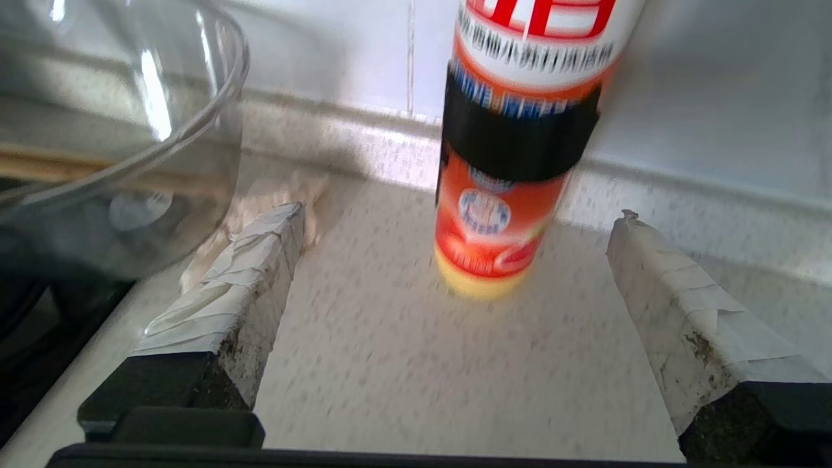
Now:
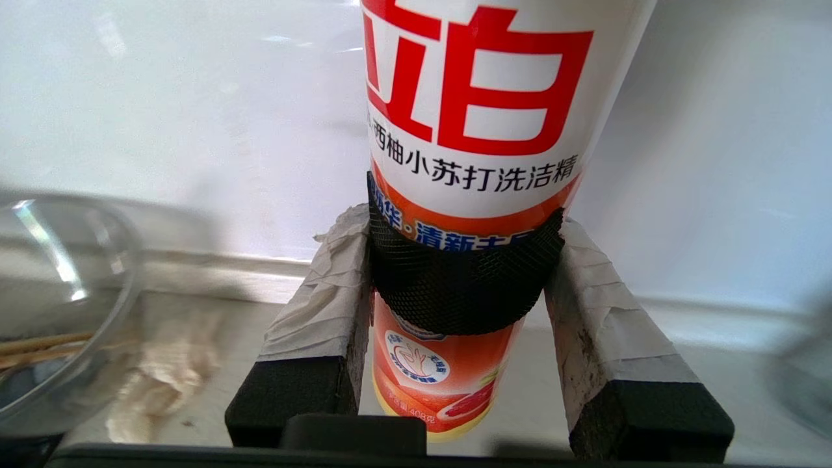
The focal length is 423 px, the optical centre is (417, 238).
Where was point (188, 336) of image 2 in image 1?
[287, 194]
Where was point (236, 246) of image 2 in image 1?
[359, 92]
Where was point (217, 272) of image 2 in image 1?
[332, 125]
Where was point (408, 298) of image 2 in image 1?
on the gripper
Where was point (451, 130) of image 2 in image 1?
moved
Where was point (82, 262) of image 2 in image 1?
[174, 95]
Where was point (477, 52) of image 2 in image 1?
out of view
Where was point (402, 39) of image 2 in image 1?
out of view
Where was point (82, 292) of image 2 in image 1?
[171, 136]
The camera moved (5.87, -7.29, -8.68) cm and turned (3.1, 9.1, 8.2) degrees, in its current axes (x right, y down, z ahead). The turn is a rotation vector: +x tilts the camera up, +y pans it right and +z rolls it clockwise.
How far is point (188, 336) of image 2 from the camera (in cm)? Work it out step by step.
In image 1: (287, 194)
Lens distortion: small
Corrected for the turn = (287, 194) rotated by (-3.1, -9.1, -8.2) degrees = (206, 240)
Parallax in y = 240 − 336 = -96 px
Pixels from centre = 240 − 238 = 2 px
Depth = (focal length × move down − pixels from centre × move ahead) ÷ parallax = (423 × (-7.29) − 2 × (-8.68)) ÷ (-96) = (-3083.67 − (-17.36)) ÷ (-96) = -3066.31 ÷ (-96) = 31.9 cm
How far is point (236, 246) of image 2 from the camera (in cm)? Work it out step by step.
In image 1: (359, 92)
Lens distortion: small
Corrected for the turn = (359, 92) rotated by (-3.1, -9.1, -8.2) degrees = (271, 127)
Parallax in y = 127 − 246 = -119 px
Pixels from centre = 127 − 238 = -111 px
Depth = (focal length × move down − pixels from centre × move ahead) ÷ parallax = (423 × (-7.29) − (-111) × (-8.68)) ÷ (-119) = (-3083.67 − 963.48) ÷ (-119) = -4047.15 ÷ (-119) = 34.0 cm
